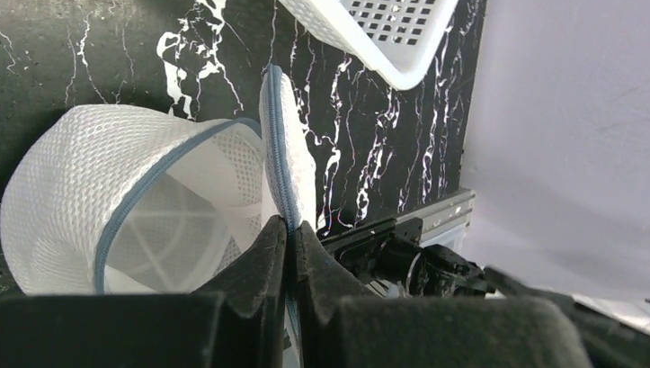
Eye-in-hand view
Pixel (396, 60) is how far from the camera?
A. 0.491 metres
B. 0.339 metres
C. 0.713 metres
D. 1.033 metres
B
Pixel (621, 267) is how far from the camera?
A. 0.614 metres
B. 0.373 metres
A
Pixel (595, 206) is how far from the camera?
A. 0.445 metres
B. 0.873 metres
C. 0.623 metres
C
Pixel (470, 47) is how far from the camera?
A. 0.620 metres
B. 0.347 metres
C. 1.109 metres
A
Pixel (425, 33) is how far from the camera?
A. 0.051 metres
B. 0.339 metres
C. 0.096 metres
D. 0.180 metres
B
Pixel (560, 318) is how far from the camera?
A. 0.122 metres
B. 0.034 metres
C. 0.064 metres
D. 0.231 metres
B
